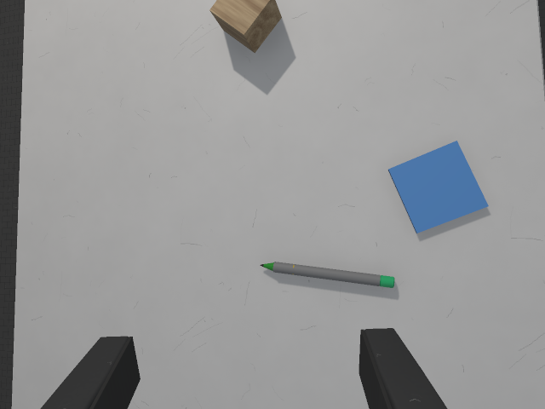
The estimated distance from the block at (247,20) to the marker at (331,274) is 27.9 centimeters.
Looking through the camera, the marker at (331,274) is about 39.0 centimeters away.
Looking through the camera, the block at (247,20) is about 39.9 centimeters away.
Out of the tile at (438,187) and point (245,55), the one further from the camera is point (245,55).
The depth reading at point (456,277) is 37.3 centimeters.
